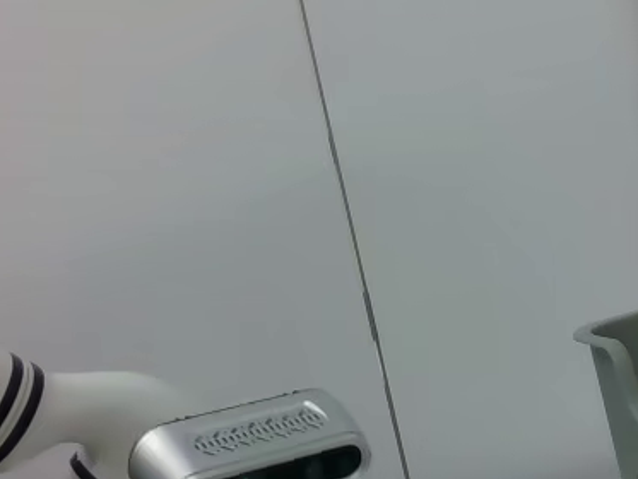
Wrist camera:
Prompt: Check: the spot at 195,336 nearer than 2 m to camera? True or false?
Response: true

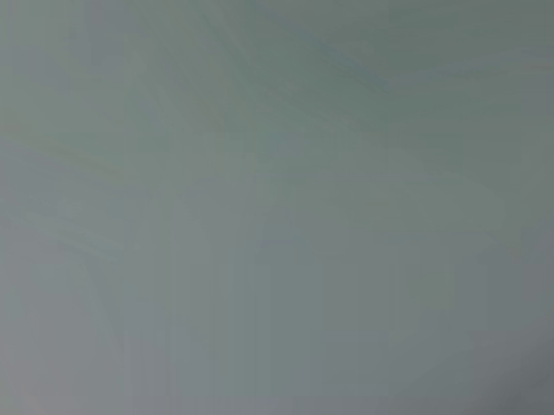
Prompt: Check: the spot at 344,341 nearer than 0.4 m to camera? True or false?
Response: true

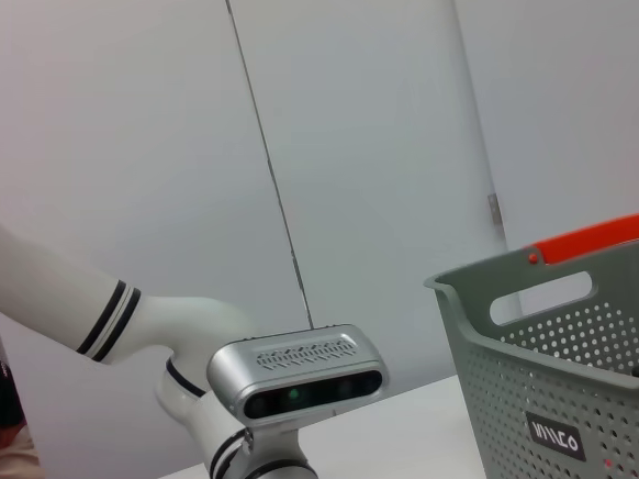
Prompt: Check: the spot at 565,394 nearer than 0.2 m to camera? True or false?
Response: false

